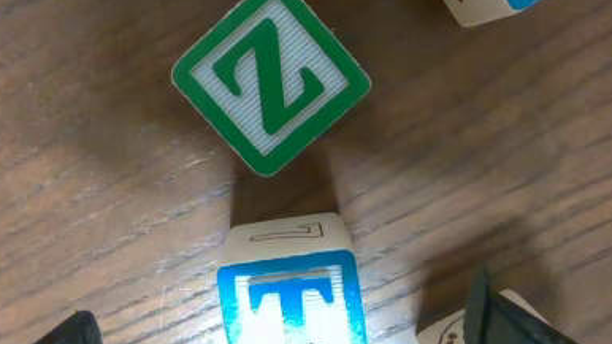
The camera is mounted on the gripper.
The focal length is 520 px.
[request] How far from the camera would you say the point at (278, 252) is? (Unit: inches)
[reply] 4.4 inches
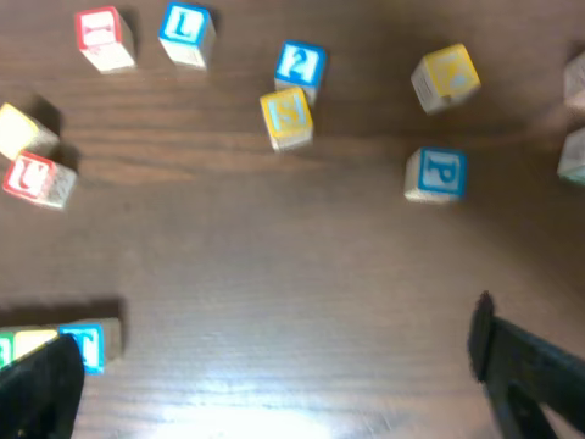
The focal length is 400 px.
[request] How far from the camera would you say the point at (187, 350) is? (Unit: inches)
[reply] 11.0 inches
